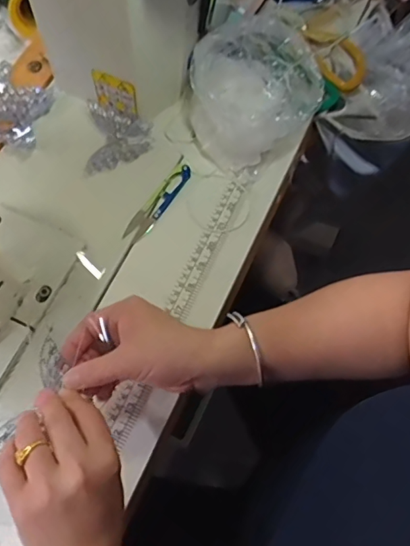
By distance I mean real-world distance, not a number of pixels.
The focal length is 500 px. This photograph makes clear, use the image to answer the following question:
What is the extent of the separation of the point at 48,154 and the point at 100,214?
9.2cm

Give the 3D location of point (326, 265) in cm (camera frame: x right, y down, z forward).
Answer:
(31.4, -1.8, 127.8)

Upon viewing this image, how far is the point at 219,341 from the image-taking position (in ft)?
1.233

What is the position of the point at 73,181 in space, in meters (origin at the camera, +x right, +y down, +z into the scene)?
(-0.138, -0.095, 0.527)

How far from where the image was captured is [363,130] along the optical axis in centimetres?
58.3

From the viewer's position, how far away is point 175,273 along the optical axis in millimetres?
495

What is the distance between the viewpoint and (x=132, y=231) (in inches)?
20.18

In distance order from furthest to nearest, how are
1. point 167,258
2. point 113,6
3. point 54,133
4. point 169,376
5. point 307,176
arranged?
1. point 307,176
2. point 54,133
3. point 167,258
4. point 113,6
5. point 169,376

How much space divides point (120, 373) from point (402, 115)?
471 mm

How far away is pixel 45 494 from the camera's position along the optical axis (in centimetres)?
30.4

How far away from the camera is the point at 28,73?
595mm

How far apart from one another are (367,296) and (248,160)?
218 mm

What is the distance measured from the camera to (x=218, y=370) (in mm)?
378

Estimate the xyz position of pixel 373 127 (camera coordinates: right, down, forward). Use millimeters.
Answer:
(196, -169, 585)

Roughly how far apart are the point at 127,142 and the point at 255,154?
0.460 feet

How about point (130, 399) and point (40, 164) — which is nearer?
point (130, 399)

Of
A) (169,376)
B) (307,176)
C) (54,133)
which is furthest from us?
(307,176)

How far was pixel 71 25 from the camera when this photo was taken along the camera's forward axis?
47.9 centimetres

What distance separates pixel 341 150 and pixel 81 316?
1.220 feet

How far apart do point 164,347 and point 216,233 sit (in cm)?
17.6

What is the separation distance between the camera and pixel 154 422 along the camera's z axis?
17.00 inches

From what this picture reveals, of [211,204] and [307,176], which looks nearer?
[211,204]
